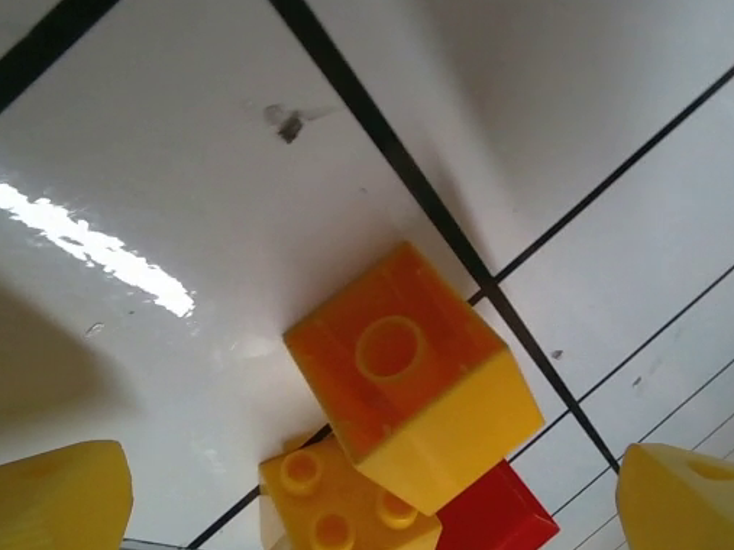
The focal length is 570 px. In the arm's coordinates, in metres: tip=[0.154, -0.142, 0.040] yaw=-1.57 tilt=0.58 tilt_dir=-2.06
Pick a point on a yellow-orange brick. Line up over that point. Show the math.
Yellow-orange brick: pixel (420, 388)
Spot straight below the gripper: (357, 443)
Offset right in the image ≈ 0.013 m
Offset up in the image ≈ 0.006 m
Image right, in the arm's axes = (cos(yaw), sin(yaw)) = (cos(-1.57), sin(-1.57)) = (0.001, -1.000)
Image up, in the arm's axes = (-sin(yaw), cos(yaw)) = (1.000, 0.001)
Move = offset right × image right + offset up × image up = 0.013 × (0.001, -1.000) + 0.006 × (1.000, 0.001) = (0.006, -0.013) m
Goal = tip + move = (0.154, -0.142) + (0.006, -0.013) = (0.160, -0.155) m
Length of the move = √(0.006² + (-0.013)²) = 0.014 m
Lined up already (within 0.02 m)? 0.014 < 0.02, so yes
